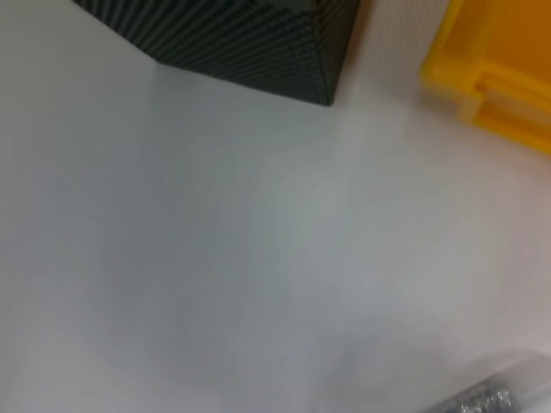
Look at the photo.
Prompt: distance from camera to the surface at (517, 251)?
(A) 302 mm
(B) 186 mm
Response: B

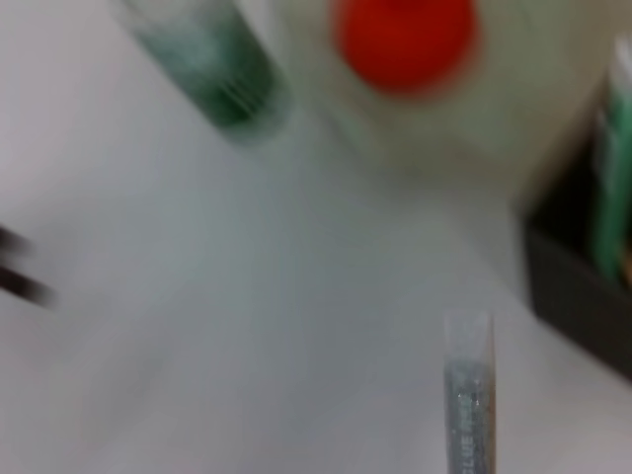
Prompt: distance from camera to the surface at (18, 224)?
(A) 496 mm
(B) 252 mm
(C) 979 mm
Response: A

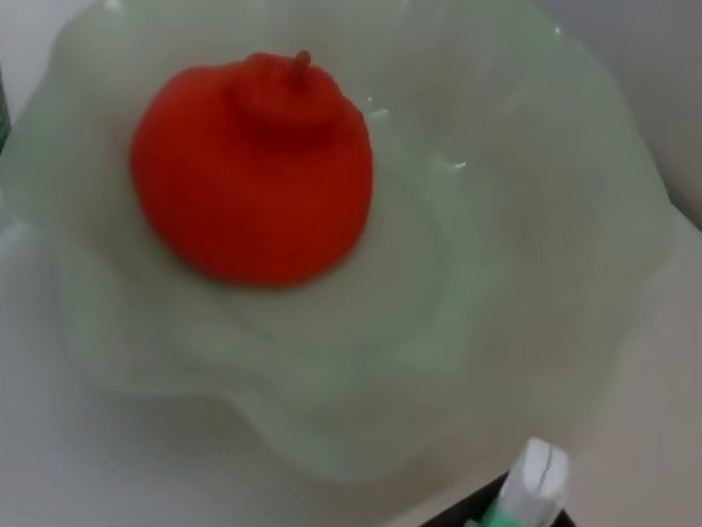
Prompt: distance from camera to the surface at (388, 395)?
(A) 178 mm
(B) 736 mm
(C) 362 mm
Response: C

